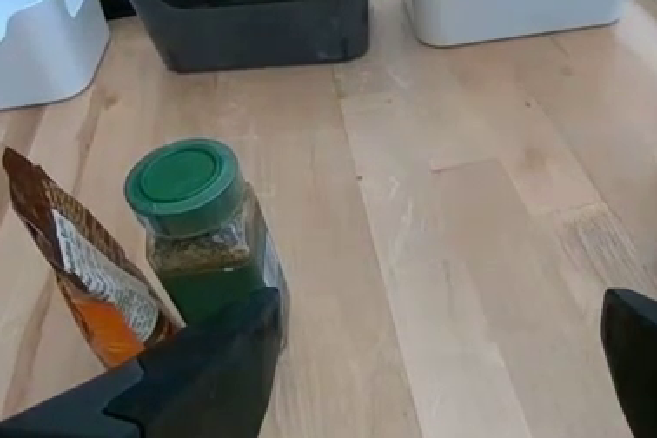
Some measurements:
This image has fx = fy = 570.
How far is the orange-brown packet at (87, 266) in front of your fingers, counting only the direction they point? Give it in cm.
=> Close to 10 centimeters.
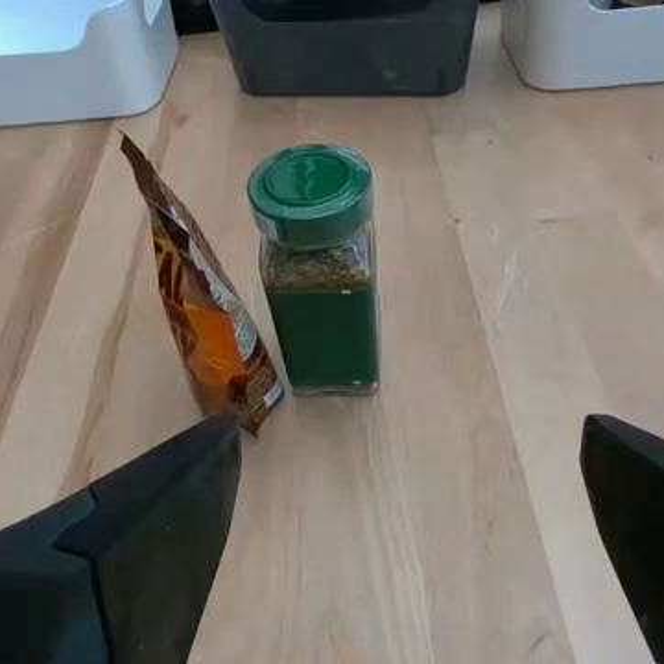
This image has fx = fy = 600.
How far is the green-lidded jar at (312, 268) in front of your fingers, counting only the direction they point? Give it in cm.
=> Close to 12 centimeters.
